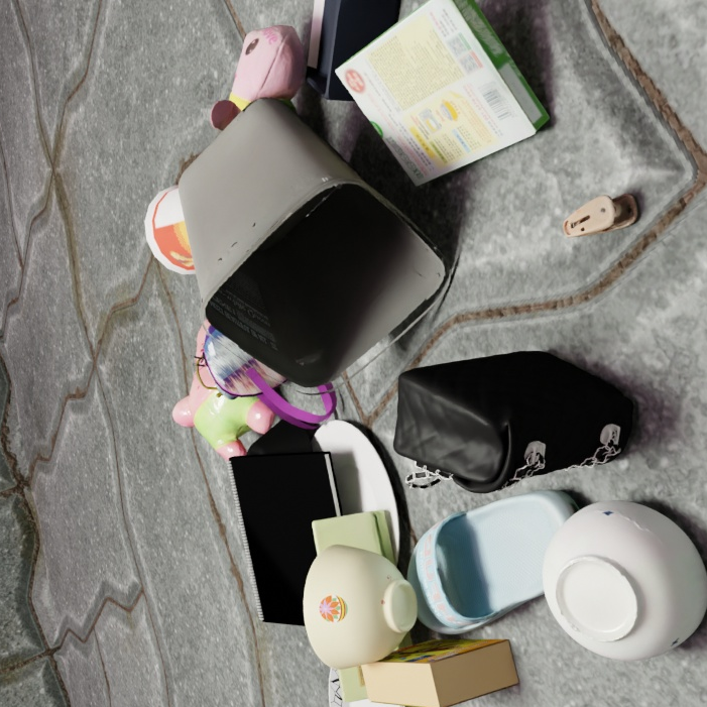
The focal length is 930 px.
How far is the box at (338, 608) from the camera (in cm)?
98.5
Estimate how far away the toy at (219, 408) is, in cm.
126.5
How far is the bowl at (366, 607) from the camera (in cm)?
87.9
